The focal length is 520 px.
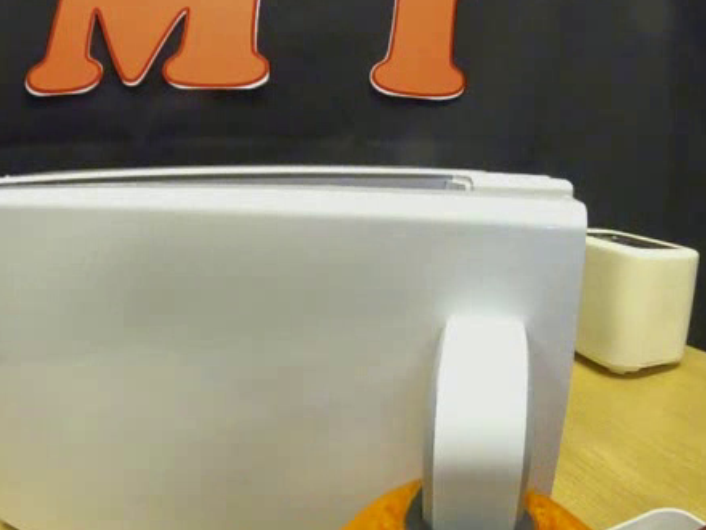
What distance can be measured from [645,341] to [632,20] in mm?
804

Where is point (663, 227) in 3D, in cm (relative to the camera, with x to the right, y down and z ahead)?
(66.0, -9.3, 95.2)

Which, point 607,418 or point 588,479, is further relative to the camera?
point 607,418

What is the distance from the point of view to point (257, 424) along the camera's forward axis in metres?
0.13

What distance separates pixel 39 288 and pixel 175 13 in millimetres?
680

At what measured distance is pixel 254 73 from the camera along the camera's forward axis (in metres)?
0.70

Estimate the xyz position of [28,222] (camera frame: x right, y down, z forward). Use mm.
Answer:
(-103, -14, 137)

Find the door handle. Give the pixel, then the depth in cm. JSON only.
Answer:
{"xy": [480, 411], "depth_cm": 9.6}

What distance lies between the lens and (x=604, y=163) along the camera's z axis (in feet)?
2.89

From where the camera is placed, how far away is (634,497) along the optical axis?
293 millimetres

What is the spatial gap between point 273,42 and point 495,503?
752mm

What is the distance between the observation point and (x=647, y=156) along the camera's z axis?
90.5 cm

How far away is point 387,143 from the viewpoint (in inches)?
30.43

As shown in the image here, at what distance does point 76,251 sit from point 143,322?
31 millimetres

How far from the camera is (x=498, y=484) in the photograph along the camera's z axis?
93 millimetres

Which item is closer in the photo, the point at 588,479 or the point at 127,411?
the point at 127,411

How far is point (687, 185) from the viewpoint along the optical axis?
91.3 cm

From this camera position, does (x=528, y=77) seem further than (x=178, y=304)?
Yes
